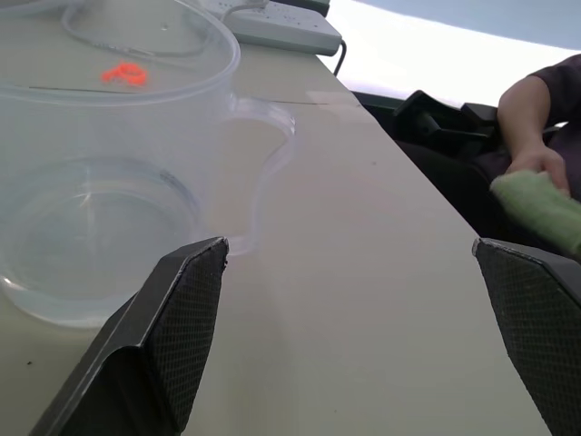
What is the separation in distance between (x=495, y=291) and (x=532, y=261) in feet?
0.060

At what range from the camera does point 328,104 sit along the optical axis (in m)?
0.382

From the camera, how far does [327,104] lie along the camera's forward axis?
0.380 meters

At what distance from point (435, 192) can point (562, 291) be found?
0.892ft

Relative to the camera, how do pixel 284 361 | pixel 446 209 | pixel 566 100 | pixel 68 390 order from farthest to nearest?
pixel 566 100, pixel 446 209, pixel 284 361, pixel 68 390

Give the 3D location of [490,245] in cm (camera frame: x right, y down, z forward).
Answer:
(5.1, 0.7, 9.0)

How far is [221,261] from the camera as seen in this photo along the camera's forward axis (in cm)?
9.5

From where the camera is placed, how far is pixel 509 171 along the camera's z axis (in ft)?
2.262

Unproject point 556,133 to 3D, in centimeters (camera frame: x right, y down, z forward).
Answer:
(57.0, -17.7, 75.3)

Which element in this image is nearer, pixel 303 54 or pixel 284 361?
pixel 284 361

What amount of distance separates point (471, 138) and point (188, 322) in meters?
0.921

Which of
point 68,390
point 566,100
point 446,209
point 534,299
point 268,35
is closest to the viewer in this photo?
point 68,390

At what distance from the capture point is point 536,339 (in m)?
0.071

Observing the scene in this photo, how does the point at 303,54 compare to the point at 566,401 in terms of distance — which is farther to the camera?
the point at 303,54

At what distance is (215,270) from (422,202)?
249mm

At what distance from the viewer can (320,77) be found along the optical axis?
428 millimetres

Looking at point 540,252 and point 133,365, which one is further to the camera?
point 540,252

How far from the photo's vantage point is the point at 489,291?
0.093 meters

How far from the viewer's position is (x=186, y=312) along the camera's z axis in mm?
69

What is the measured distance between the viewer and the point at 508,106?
2.651ft

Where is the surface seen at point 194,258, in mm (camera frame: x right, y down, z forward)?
(-20, 9, 76)
